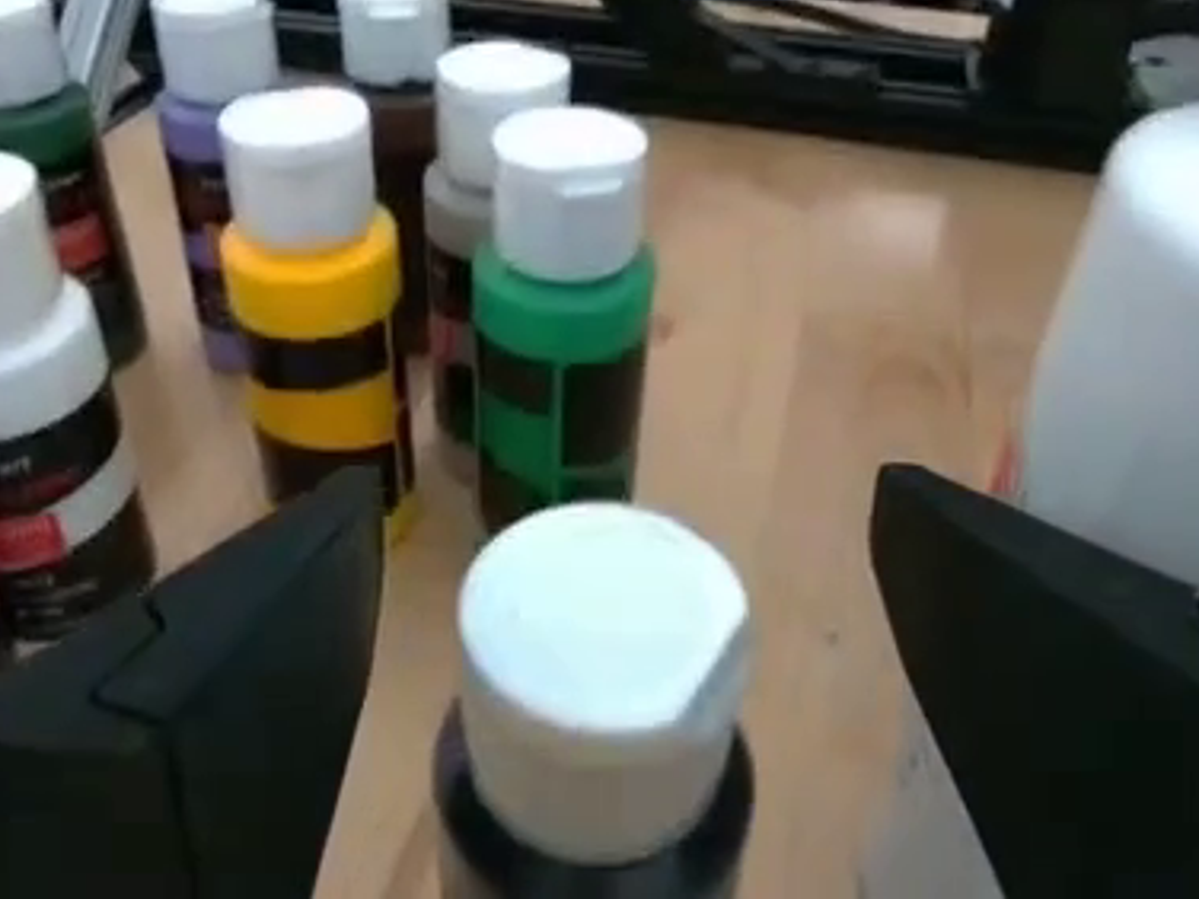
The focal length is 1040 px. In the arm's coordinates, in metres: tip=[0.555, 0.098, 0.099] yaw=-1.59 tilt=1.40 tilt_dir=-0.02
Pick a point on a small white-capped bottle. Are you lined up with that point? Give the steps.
Small white-capped bottle: at (597, 677)
Going straight down, the gripper lands: below the image
Error right in the image: about -0.004 m
Error up in the image: about -0.019 m (as if seen from straight overhead; perspective puts the point's pixel above the landing spot)
Image right, in the arm's axes = (cos(yaw), sin(yaw)) = (cos(-1.59), sin(-1.59)) = (-0.019, -1.000)
Image up, in the arm's axes = (-sin(yaw), cos(yaw)) = (1.000, -0.019)
Move = error right * image right + error up * image up = -0.004 * (-0.019, -1.000) + (-0.019) * (1.000, -0.019) = (-0.019, 0.004) m
Target = tip + move = (0.555, 0.098) + (-0.019, 0.004) = (0.536, 0.102) m
Length of the move = sqrt((-0.019)^2 + 0.004^2) = 0.019 m
Lined up (within 0.02 m)? 0.019 < 0.02, so yes
